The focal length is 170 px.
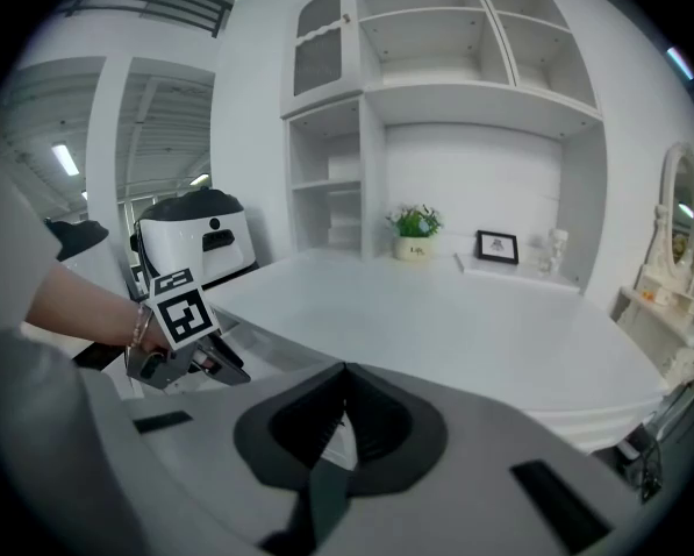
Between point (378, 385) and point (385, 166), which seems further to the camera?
point (385, 166)

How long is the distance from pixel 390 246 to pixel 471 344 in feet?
1.782

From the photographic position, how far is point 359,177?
1.450 feet

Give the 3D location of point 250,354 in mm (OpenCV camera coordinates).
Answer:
(-277, 219, 443)

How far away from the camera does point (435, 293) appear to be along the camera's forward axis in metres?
0.335

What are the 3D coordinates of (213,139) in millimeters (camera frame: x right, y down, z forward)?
(-1095, -1133, 991)

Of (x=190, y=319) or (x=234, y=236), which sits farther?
(x=234, y=236)

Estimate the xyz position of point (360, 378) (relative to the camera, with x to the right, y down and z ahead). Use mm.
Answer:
(7, 55, 87)

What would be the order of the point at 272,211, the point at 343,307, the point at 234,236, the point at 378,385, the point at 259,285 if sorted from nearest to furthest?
the point at 378,385, the point at 343,307, the point at 259,285, the point at 234,236, the point at 272,211

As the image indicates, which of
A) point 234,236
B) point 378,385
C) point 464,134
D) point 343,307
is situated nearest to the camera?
point 378,385

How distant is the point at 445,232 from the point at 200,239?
1.000 meters

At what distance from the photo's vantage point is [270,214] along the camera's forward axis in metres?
0.962

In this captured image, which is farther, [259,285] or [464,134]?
[464,134]

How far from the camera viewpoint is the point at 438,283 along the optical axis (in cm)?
38.1

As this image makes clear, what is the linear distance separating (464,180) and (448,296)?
47.3 centimetres

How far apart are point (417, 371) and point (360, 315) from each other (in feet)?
0.416

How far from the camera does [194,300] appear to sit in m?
0.176

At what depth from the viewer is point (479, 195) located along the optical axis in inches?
19.62

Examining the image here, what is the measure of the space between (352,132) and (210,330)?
2.570 feet

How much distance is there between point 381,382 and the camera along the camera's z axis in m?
0.081

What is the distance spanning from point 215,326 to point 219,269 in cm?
68.6

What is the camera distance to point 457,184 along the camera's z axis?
20.43 inches

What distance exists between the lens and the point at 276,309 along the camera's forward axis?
0.973 feet
